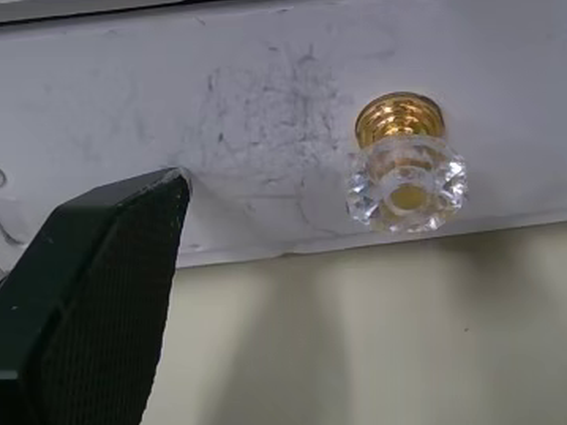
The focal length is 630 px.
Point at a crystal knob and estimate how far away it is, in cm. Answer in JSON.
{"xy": [405, 177], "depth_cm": 8.4}
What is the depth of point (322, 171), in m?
0.101
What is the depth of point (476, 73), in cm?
9.4
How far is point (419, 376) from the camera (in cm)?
10.4
